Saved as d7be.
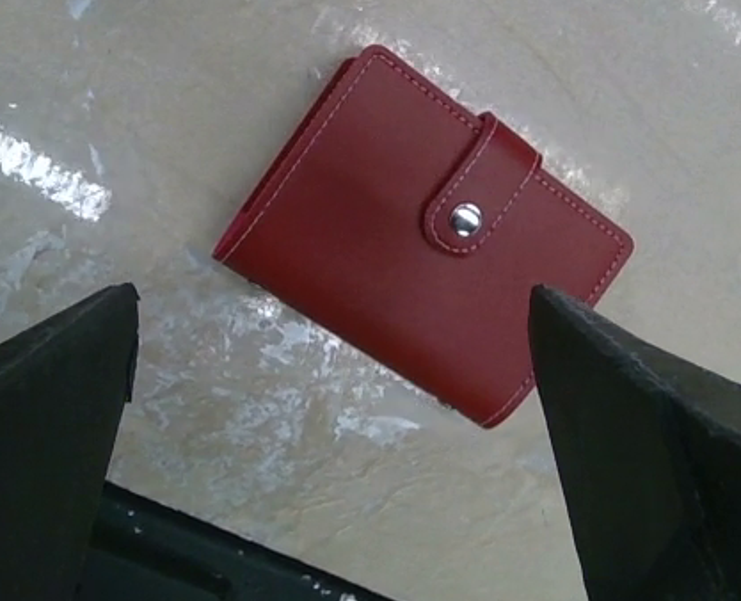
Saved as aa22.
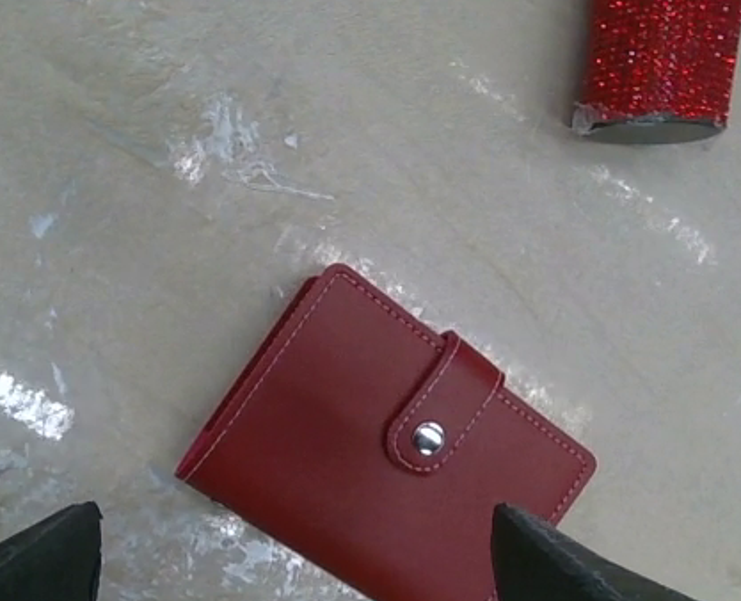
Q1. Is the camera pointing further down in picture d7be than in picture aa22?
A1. yes

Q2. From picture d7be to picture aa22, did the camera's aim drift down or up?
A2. up

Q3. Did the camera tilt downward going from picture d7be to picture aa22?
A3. no

